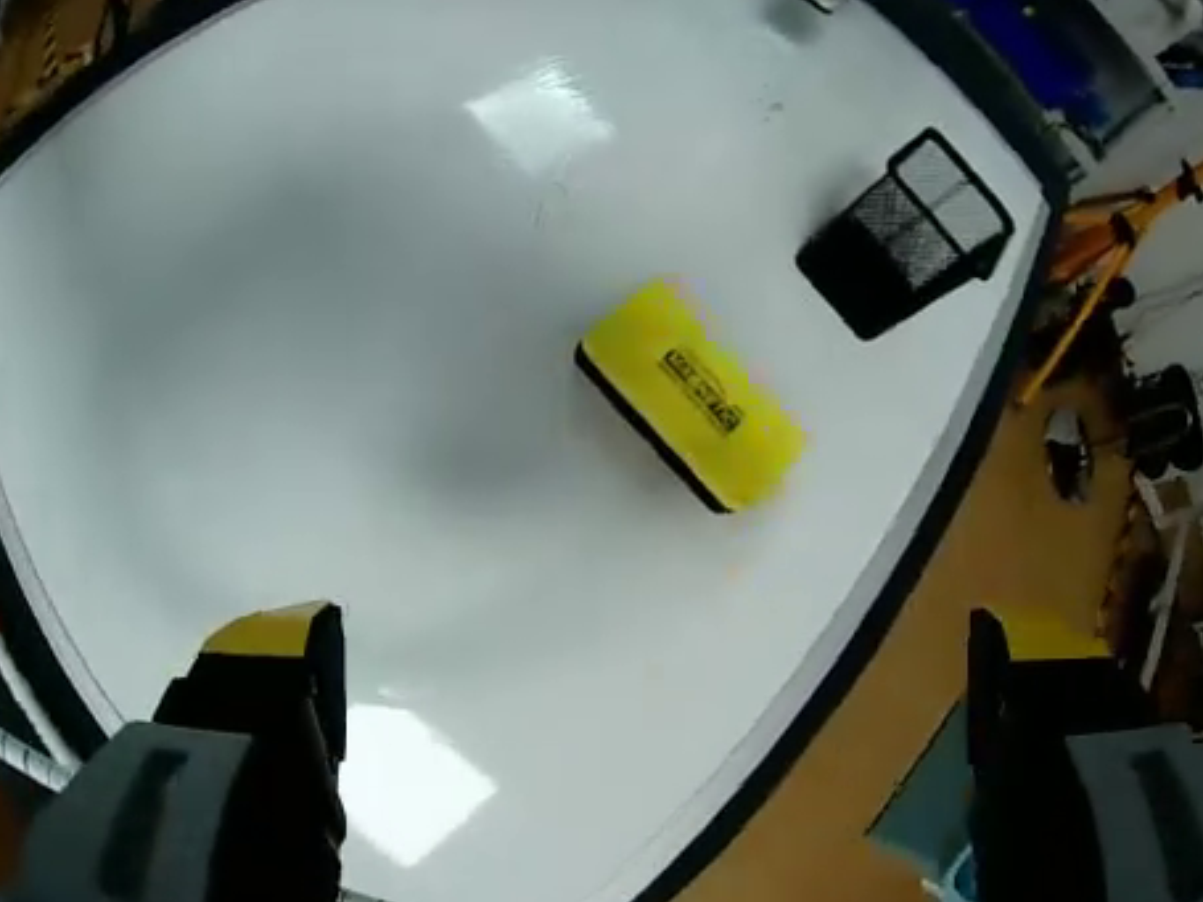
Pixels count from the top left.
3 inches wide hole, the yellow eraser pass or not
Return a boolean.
true
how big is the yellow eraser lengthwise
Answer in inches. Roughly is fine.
I'd say 4 inches.
